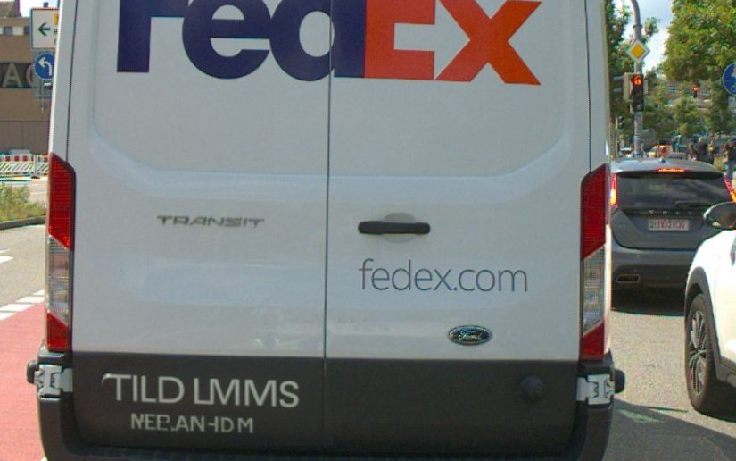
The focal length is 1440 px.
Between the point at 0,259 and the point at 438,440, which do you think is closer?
the point at 438,440

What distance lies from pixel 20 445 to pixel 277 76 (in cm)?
353

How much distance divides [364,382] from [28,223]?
22780 millimetres

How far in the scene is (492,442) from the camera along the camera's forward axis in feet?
15.6

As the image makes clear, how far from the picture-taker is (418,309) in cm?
471

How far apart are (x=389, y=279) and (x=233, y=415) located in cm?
67

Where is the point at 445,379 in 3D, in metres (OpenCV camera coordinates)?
(0.25, 0.46, 4.70)

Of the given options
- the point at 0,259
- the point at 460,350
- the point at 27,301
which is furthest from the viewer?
the point at 0,259

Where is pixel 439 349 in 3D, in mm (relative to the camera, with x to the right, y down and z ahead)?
(233, 370, 4723)

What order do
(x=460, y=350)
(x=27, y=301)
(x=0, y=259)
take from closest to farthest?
(x=460, y=350), (x=27, y=301), (x=0, y=259)

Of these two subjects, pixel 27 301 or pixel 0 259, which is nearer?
pixel 27 301

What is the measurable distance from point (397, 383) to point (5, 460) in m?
3.15

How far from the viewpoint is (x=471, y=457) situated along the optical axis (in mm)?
4754

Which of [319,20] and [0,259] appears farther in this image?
[0,259]

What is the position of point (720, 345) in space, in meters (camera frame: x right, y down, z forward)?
(2.07, 0.64, 8.50)

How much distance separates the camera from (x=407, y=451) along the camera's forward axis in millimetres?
4739

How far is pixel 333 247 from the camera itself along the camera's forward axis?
15.5ft

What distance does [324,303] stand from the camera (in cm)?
475

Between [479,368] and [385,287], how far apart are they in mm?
392

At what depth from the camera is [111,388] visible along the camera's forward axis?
4714 mm

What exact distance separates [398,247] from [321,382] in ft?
1.60

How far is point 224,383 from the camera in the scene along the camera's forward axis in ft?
15.5

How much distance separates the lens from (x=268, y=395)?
4.78 metres
